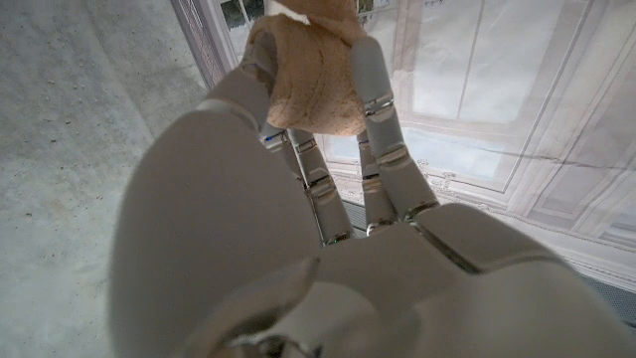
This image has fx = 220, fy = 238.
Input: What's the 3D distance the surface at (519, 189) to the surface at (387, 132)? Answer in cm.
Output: The distance is about 45.4 cm.
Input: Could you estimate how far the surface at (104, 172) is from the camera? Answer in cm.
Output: It's roughly 71.1 cm from the lens.
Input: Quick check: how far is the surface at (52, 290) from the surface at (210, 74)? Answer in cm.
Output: I'd say 78.2 cm.
